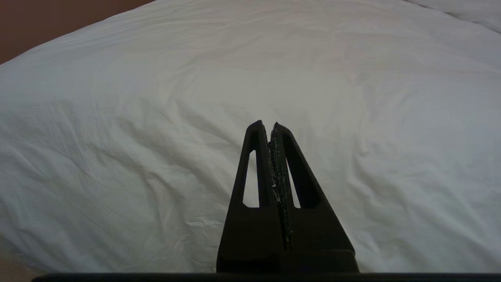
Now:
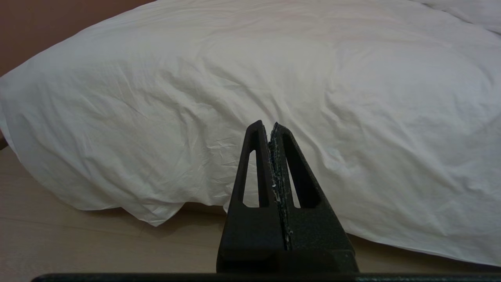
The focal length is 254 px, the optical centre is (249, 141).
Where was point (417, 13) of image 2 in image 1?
[443, 24]
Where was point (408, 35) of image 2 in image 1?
[448, 60]
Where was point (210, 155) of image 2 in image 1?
[190, 233]
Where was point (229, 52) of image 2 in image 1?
[214, 92]
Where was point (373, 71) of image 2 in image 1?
[418, 122]
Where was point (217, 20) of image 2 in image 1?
[202, 38]
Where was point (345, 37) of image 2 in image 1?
[370, 65]
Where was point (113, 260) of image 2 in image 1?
out of view
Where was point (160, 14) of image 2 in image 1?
[131, 29]
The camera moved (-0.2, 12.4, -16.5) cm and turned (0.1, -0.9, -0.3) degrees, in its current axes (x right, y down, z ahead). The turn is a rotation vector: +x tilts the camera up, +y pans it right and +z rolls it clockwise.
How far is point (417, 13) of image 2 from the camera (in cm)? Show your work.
Match in image 1: (443, 24)
Lens distortion: small
Without the rotation = (443, 24) rotated by (-0.1, 0.9, 0.3) degrees = (450, 24)
Parallax in x = 450 - 417 = 33 px
Pixels from centre = 450 - 249 = 201 px
Depth = (focal length · move right - pixels from centre · move ahead) / parallax = (254 · (-0.2) - 201 · (-16.5)) / 33 = (-50.8 - (-3316.5)) / 33 = 3265.7 / 33 = 99.0 cm
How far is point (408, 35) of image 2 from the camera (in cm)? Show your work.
Match in image 1: (448, 60)
Lens distortion: small
Without the rotation = (448, 60) rotated by (-0.1, 0.9, 0.3) degrees = (455, 61)
Parallax in x = 455 - 408 = 47 px
Pixels from centre = 455 - 249 = 206 px
Depth = (focal length · move right - pixels from centre · move ahead) / parallax = (254 · (-0.2) - 206 · (-16.5)) / 47 = (-50.8 - (-3399)) / 47 = 3348.2 / 47 = 71.2 cm
